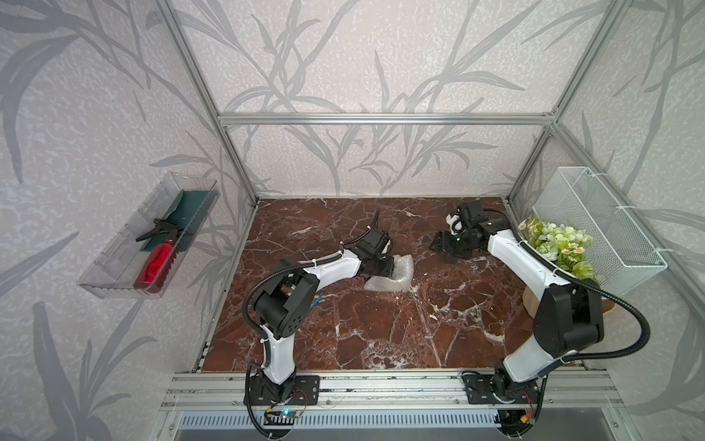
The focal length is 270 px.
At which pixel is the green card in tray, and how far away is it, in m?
(196, 208), 0.696 m
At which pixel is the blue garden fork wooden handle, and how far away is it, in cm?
(320, 295), 92.3 cm
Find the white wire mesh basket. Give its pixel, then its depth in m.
(618, 257), 0.603 m
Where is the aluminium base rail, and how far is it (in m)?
(217, 390), 0.765 m
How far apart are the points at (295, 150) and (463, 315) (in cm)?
87.2
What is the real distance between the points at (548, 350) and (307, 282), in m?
0.450
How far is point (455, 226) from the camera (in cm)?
81.2
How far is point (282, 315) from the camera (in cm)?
49.4
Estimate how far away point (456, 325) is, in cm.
87.1
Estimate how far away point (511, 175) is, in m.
1.190
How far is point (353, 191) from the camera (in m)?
1.253
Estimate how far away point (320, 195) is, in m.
1.262
